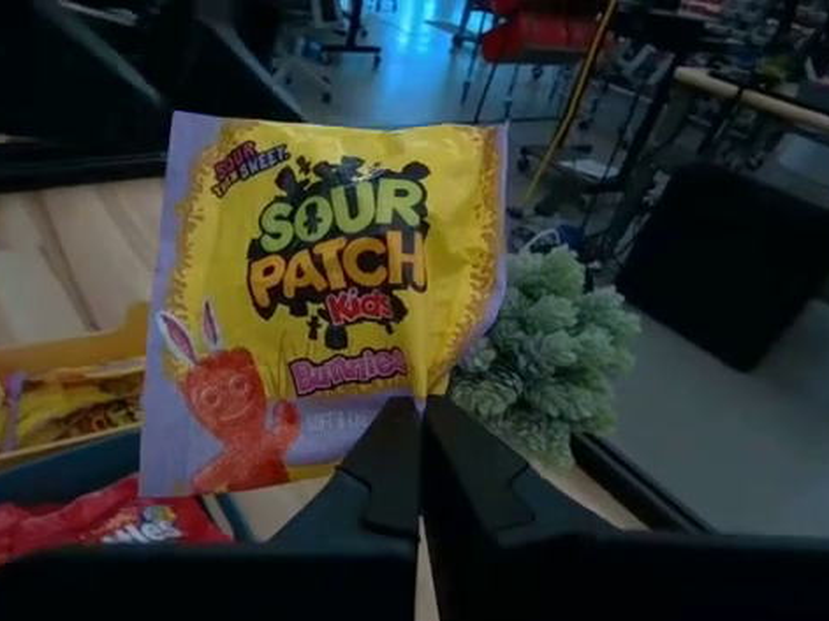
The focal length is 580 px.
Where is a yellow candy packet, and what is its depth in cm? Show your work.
Pixel: (330, 287)
Edges: (316, 474), (332, 128)
Size in the image = sqrt((332 - 316)^2 + (474 - 128)^2) = 346 px
Real size: about 6.9 cm
Depth = focal length * real size / size in the image = 580 * 6.9 / 346 = 11.6 cm
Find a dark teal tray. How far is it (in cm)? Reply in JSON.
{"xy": [83, 468], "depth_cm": 26.8}
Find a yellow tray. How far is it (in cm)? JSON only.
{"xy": [110, 345], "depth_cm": 35.6}
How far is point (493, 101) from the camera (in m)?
4.434
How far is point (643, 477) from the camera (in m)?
0.384
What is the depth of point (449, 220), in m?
0.114
